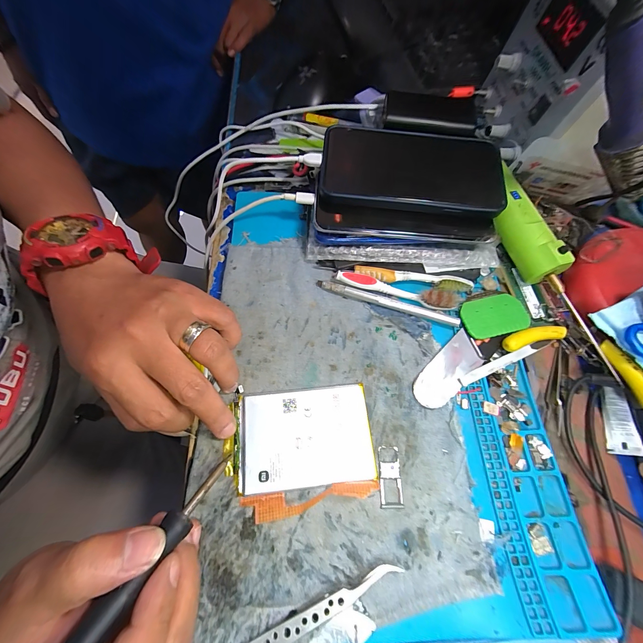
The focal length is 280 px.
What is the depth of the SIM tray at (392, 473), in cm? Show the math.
Opposite edges: (389, 446), (392, 508)
Real span parallel to the image plane ~ 4.3 cm
Span in pixels = sqrt((392 - 389)**2 + (508 - 446)**2) = 62 px
Depth = focal length * real span / span in pixels = 280 * 4.3 / 62 = 19.4 cm
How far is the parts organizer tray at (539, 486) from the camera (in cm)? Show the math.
Opposite edges: (475, 382), (568, 639)
Real span parallel to the image plane ~ 19.1 cm
Span in pixels = sqrt((568 - 475)**2 + (639 - 382)**2) = 273 px
Depth = focal length * real span / span in pixels = 280 * 19.1 / 273 = 19.6 cm
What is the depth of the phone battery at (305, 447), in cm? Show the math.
Opposite edges: (234, 447), (371, 432)
Real span parallel to the image plane ~ 9.7 cm
Span in pixels = sqrt((371 - 234)**2 + (447 - 432)**2) = 138 px
Depth = focal length * real span / span in pixels = 280 * 9.7 / 138 = 19.7 cm
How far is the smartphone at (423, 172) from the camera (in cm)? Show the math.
Opposite edges: (320, 164), (504, 183)
Real span parallel to the image plane ~ 16.6 cm
Span in pixels = sqrt((504 - 320)**2 + (183 - 164)**2) = 185 px
Depth = focal length * real span / span in pixels = 280 * 16.6 / 185 = 25.1 cm
